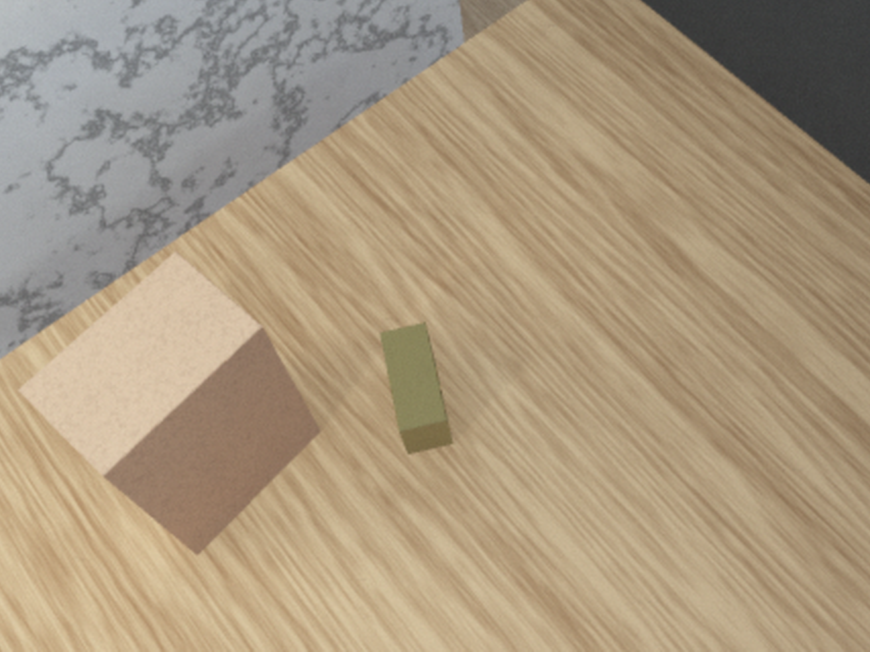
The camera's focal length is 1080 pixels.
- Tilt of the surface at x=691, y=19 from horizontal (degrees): 90
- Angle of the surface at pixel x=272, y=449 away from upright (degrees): 0
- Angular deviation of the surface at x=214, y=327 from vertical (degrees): 90
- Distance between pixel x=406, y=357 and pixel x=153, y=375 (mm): 231
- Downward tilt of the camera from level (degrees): 63
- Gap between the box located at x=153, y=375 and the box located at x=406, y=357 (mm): 70
